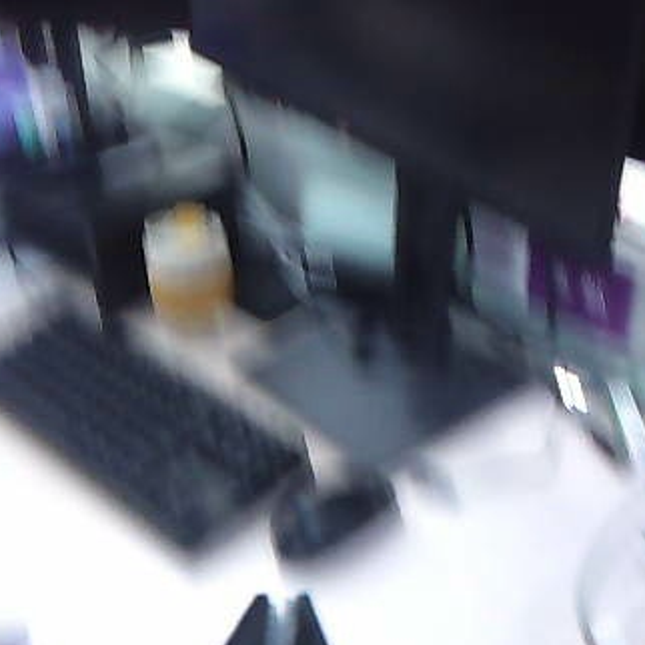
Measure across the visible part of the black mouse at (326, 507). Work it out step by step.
Actual size ≈ 10.3 cm
Edges: (273, 539), (380, 476)
Size in the image = sqrt((380 - 273)^2 + (539 - 476)^2) = 124 px
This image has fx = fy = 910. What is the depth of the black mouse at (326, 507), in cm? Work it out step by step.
Distance = focal length * actual size / size in the image = 910 * 10.3 / 124 = 75.6 cm
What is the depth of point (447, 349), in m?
0.926
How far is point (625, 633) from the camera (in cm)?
65.0
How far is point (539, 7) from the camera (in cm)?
56.9
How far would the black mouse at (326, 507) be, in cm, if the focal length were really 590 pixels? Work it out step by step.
Distance = focal length * actual size / size in the image = 590 * 10.3 / 124 = 49.0 cm
